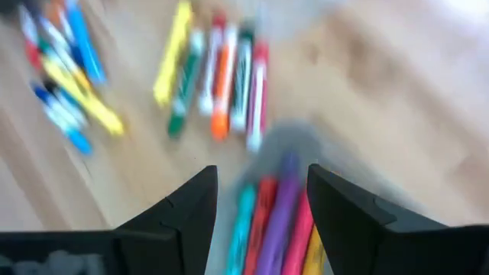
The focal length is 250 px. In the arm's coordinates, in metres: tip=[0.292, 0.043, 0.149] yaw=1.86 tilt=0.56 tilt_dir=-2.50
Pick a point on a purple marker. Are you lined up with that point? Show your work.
Purple marker: at (270, 258)
Spot straight below the gripper: (284, 176)
Offset right in the image: about -0.012 m
Offset up in the image: about -0.073 m
Image right, in the arm's axes = (cos(yaw), sin(yaw)) = (cos(1.86), sin(1.86)) = (-0.285, 0.958)
Image up, in the arm's axes = (-sin(yaw), cos(yaw)) = (-0.958, -0.285)
Move = offset right * image right + offset up * image up = -0.012 * (-0.285, 0.958) + (-0.073) * (-0.958, -0.285) = (0.073, 0.009) m
Target = tip + move = (0.292, 0.043) + (0.073, 0.009) = (0.365, 0.052) m
Distance to move = sqrt(0.073^2 + 0.009^2) = 0.074 m
Lined up (within 0.02 m)? 0.074 >= 0.02, so no
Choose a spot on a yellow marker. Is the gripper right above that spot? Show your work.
Yellow marker: at (56, 71)
Spot straight below the gripper: (284, 176)
Offset right in the image: about -0.272 m
Offset up in the image: about 0.125 m
Image right, in the arm's axes = (cos(yaw), sin(yaw)) = (cos(1.86), sin(1.86)) = (-0.285, 0.958)
Image up, in the arm's axes = (-sin(yaw), cos(yaw)) = (-0.958, -0.285)
Move = offset right * image right + offset up * image up = -0.272 * (-0.285, 0.958) + 0.125 * (-0.958, -0.285) = (-0.042, -0.296) m
Target = tip + move = (0.292, 0.043) + (-0.042, -0.296) = (0.250, -0.253) m
Distance to move = sqrt((-0.042)^2 + (-0.296)^2) = 0.299 m
Lined up (within 0.02 m)? 0.299 >= 0.02, so no
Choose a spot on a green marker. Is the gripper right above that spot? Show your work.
Green marker: at (189, 71)
Spot straight below the gripper: (284, 176)
Offset right in the image: about -0.104 m
Offset up in the image: about 0.117 m
Image right, in the arm's axes = (cos(yaw), sin(yaw)) = (cos(1.86), sin(1.86)) = (-0.285, 0.958)
Image up, in the arm's axes = (-sin(yaw), cos(yaw)) = (-0.958, -0.285)
Move = offset right * image right + offset up * image up = -0.104 * (-0.285, 0.958) + 0.117 * (-0.958, -0.285) = (-0.082, -0.133) m
Target = tip + move = (0.292, 0.043) + (-0.082, -0.133) = (0.210, -0.090) m
Distance to move = sqrt((-0.082)^2 + (-0.133)^2) = 0.156 m
Lined up (within 0.02 m)? 0.156 >= 0.02, so no
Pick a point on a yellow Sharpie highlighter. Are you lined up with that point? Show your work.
Yellow Sharpie highlighter: at (315, 260)
Spot straight below the gripper: (284, 176)
Offset right in the image: about 0.027 m
Offset up in the image: about -0.077 m
Image right, in the arm's axes = (cos(yaw), sin(yaw)) = (cos(1.86), sin(1.86)) = (-0.285, 0.958)
Image up, in the arm's axes = (-sin(yaw), cos(yaw)) = (-0.958, -0.285)
Move = offset right * image right + offset up * image up = 0.027 * (-0.285, 0.958) + (-0.077) * (-0.958, -0.285) = (0.066, 0.048) m
Target = tip + move = (0.292, 0.043) + (0.066, 0.048) = (0.358, 0.091) m
Distance to move = sqrt(0.066^2 + 0.048^2) = 0.082 m
Lined up (within 0.02 m)? 0.082 >= 0.02, so no
